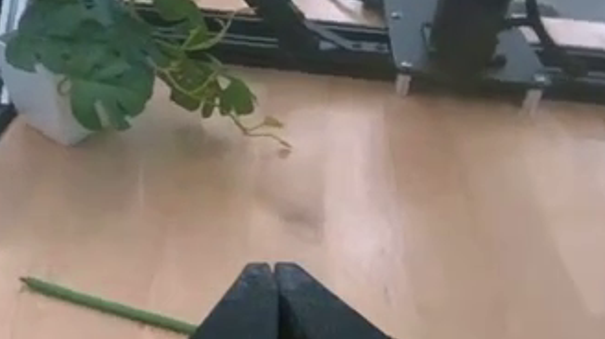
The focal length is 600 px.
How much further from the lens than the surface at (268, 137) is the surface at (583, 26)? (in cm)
24
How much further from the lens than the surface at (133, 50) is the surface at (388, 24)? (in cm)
22
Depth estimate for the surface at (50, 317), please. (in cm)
29
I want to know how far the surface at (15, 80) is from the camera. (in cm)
39
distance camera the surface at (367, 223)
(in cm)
38
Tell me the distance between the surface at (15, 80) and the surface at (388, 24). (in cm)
34
